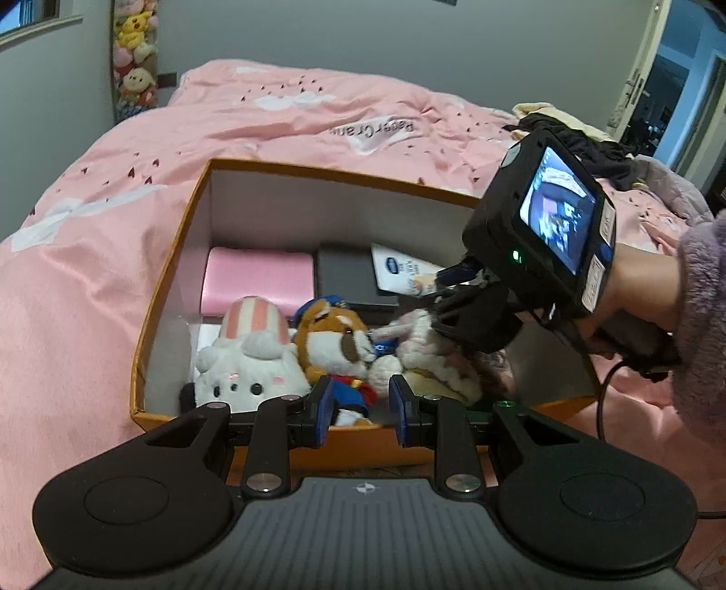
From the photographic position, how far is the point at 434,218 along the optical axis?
0.32m

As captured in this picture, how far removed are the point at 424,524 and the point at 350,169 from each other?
40.8 centimetres

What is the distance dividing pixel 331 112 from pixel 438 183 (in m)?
0.33

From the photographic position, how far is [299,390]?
19.9cm

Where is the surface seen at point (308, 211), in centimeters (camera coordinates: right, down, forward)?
(-5.0, -8.1, 29.6)

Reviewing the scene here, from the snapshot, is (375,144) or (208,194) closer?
(208,194)

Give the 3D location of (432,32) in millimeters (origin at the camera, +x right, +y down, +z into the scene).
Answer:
(366, -1448, 1373)

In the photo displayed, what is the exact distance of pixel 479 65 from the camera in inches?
59.09

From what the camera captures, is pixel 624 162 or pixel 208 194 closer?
pixel 208 194

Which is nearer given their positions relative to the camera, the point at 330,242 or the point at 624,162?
the point at 330,242

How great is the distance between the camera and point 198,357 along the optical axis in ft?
0.66

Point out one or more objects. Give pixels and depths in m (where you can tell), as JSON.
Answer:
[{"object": "doorway", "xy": [676, 90]}, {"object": "dark grey case", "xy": [345, 272], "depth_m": 0.307}, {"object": "pink case", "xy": [259, 282], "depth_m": 0.290}, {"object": "striped hat", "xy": [256, 319], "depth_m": 0.223}, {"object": "pink duvet", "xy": [295, 118], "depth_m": 0.554}, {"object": "white lotion tube", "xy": [404, 272], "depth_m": 0.322}]

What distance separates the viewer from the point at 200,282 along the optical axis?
10.48 inches

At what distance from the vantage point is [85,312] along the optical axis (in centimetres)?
17.6

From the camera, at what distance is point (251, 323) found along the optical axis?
22.0 cm

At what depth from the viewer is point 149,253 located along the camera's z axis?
0.775ft

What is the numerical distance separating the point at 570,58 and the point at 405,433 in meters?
2.33

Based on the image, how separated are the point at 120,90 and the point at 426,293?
6.311 feet
